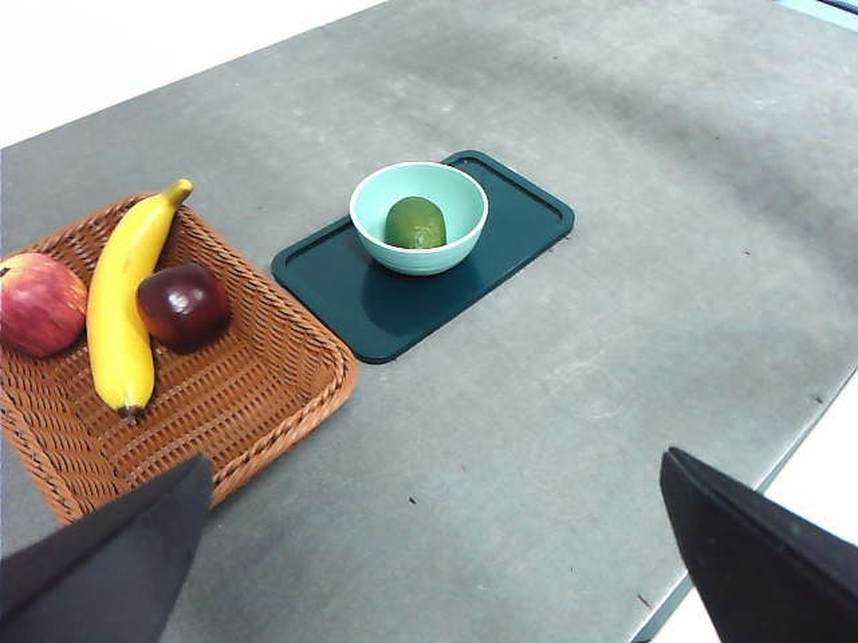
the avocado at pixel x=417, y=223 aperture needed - 50 mm
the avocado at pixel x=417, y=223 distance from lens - 514 mm
